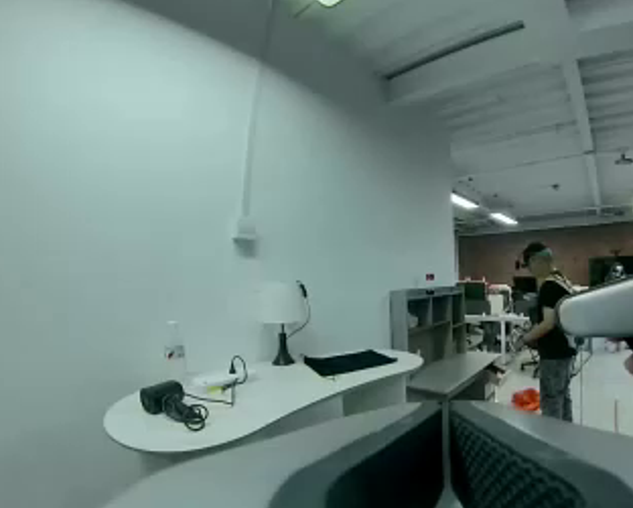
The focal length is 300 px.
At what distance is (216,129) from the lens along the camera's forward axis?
4.412 feet

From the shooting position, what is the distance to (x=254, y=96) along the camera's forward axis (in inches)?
57.08

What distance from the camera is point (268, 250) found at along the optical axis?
57.91 inches

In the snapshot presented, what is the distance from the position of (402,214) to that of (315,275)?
2.798 feet

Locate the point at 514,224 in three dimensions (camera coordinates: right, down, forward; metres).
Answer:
(2.937, -0.480, 3.960)

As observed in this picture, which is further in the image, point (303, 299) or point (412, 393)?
point (412, 393)

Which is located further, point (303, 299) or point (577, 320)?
point (303, 299)

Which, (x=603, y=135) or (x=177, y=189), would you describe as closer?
(x=177, y=189)

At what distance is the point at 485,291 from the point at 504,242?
3.102 ft

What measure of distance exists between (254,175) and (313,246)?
1.462ft

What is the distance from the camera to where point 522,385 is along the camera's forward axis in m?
2.74

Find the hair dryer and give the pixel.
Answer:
[165,399]

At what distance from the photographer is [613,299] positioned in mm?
105

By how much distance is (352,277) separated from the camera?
5.759 ft

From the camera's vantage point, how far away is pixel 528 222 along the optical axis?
3920mm

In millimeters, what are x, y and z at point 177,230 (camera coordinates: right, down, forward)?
(-536, -88, 1241)

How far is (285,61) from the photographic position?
1.55m

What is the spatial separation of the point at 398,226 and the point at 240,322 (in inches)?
47.66
